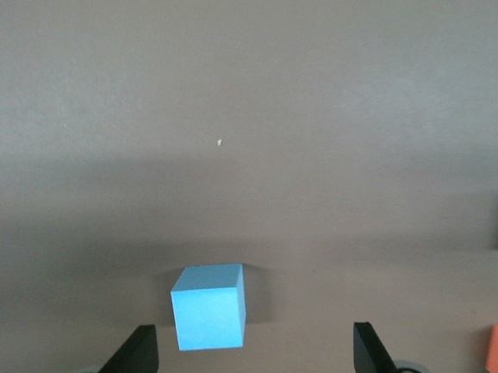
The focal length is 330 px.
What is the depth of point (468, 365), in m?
0.39
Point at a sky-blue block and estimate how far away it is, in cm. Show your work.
Pixel: (208, 295)
Endpoints: (205, 265), (211, 348)
Apparent span = √((211 - 205)² + (348 - 265)²) = 83 px
True span ≈ 8.2 cm
Depth = focal length · true span / apparent span = 330 · 8.2 / 83 = 32.6 cm
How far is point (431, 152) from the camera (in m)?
0.33
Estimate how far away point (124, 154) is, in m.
0.33
